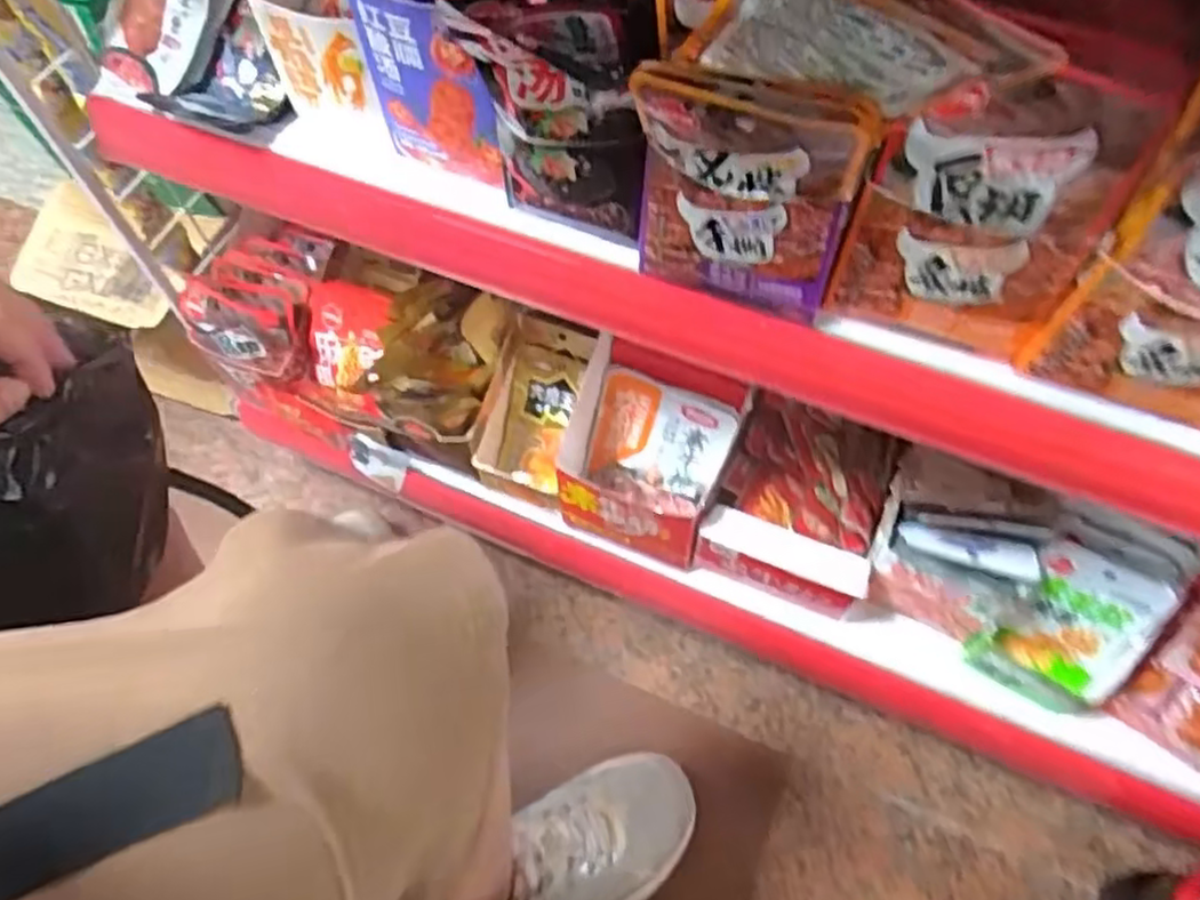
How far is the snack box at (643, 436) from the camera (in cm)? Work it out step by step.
Opposite edges: (679, 360), (610, 541)
Physical span ≈ 15.8 cm
Span in pixels = sqrt((679 - 610)^2 + (541 - 360)^2) = 194 px
Focal length ≈ 800 px
Distance = focal length * physical span / span in pixels = 800 * 15.8 / 194 = 65.2 cm
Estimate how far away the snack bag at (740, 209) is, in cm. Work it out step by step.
Opposite edges: (630, 77), (874, 153)
Physical span ≈ 11.6 cm
Span in pixels = sqrt((874 - 630)^2 + (153 - 77)^2) = 256 px
Distance = focal length * physical span / span in pixels = 800 * 11.6 / 256 = 36.2 cm
